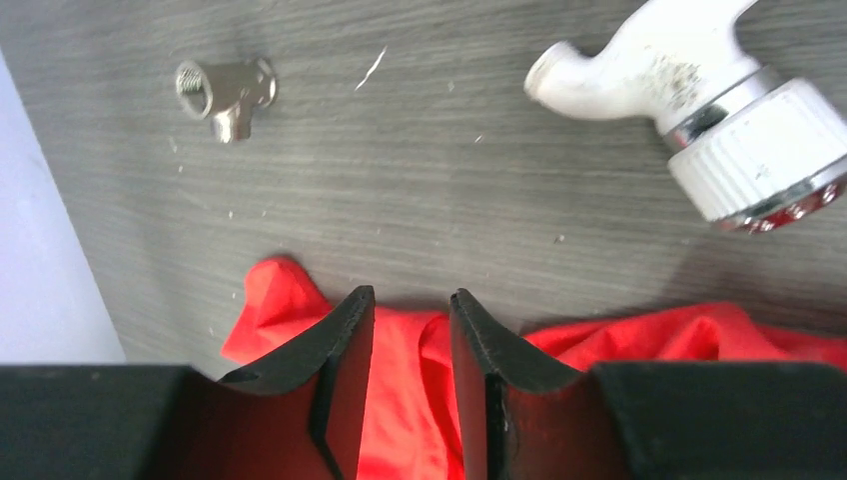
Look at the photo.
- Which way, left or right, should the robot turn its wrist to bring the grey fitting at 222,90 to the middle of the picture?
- Left
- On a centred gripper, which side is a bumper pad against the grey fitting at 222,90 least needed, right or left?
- Right
